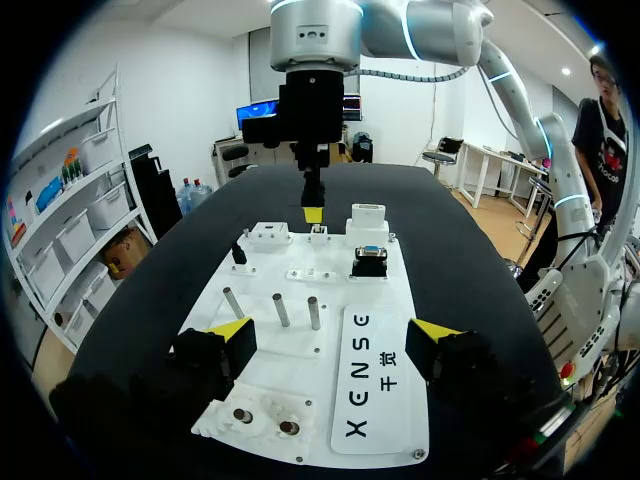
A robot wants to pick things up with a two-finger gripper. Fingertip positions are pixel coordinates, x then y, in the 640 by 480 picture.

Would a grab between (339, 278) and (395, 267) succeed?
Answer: Yes

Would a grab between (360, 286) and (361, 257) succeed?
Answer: Yes

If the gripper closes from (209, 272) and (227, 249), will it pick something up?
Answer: No

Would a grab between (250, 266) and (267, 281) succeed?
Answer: No

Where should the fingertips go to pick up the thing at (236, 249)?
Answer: [[224, 260], [261, 266]]

